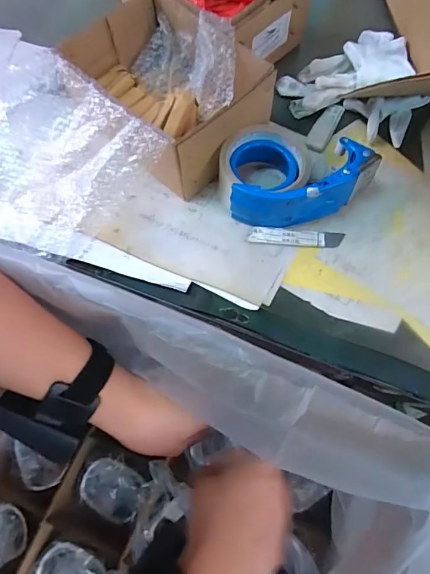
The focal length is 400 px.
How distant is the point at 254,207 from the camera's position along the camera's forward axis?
40.9 centimetres

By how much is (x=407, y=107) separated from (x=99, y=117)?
36.3 cm

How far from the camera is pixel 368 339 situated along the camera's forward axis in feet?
1.271

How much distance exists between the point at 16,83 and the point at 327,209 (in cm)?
34.6

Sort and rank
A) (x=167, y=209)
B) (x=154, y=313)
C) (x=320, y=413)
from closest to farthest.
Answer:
1. (x=320, y=413)
2. (x=154, y=313)
3. (x=167, y=209)

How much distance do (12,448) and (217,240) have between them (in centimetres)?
34.6

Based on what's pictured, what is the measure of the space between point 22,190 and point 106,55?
0.702 ft

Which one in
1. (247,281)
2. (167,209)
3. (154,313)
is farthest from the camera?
(167,209)

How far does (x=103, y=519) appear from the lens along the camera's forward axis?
17.62 inches

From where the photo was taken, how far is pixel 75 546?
43.5 centimetres

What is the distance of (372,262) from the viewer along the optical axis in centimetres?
41.9

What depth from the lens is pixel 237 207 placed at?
0.418 m

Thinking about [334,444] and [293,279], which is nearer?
[334,444]

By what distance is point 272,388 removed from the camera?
0.235 meters

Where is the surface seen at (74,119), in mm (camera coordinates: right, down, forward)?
(-144, -171, 417)

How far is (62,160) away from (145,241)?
11.9 cm

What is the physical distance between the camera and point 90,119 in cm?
41.0

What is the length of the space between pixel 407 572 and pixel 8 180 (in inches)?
18.10

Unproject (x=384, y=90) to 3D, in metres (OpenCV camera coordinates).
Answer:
(0.203, -0.232, 0.475)

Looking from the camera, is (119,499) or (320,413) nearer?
(320,413)

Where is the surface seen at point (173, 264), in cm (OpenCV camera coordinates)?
(-4.4, -2.4, 42.2)

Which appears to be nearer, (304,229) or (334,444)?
(334,444)

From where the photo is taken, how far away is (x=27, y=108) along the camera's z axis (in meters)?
0.421
